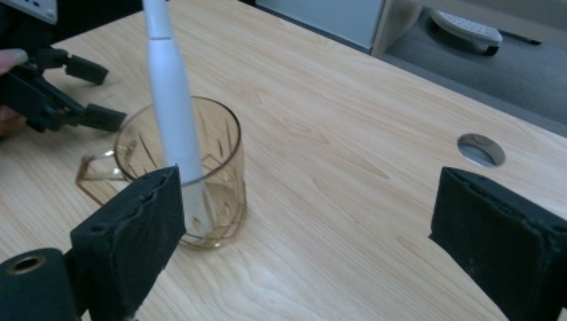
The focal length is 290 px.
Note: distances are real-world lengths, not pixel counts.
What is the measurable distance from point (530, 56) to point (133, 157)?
2053 mm

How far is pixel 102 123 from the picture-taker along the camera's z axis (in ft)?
0.966

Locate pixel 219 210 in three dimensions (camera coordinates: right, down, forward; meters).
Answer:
(-0.043, 0.034, 0.197)

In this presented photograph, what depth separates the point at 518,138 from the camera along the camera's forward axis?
0.334m

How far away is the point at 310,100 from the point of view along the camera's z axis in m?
0.362

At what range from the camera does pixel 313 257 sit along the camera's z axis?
0.780ft

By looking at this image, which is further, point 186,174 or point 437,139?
point 437,139

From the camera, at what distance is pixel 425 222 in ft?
0.855

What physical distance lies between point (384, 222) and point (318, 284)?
82mm

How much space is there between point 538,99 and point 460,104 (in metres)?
1.366

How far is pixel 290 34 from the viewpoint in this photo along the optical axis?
463mm

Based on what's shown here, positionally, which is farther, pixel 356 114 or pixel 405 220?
pixel 356 114

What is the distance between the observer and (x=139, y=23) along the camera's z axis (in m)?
0.468

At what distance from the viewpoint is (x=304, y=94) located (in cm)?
36.9

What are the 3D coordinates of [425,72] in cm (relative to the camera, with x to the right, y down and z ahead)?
(70.7, -43.2, 143.2)

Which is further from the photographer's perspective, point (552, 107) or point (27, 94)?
point (552, 107)

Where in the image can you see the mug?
[217,166]

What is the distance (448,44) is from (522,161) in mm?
1592
